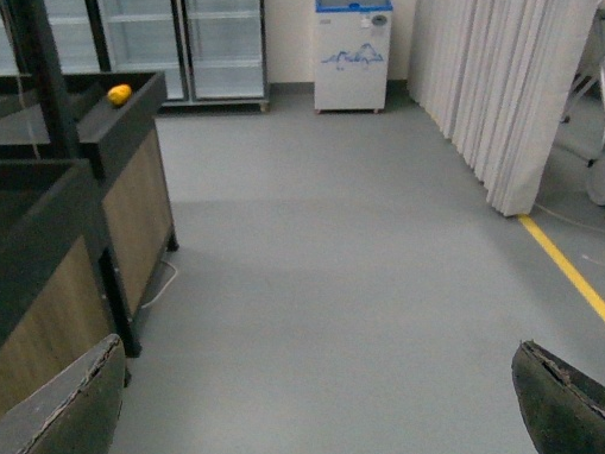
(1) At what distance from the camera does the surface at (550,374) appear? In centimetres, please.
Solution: about 8.8 cm
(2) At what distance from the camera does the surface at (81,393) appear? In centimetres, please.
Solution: about 7.7 cm
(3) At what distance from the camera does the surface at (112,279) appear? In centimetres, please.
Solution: about 117.5 cm
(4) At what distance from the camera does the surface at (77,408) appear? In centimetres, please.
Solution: about 7.6 cm
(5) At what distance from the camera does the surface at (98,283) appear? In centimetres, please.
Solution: about 112.4 cm
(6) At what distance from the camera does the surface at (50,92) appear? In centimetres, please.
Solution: about 96.0 cm
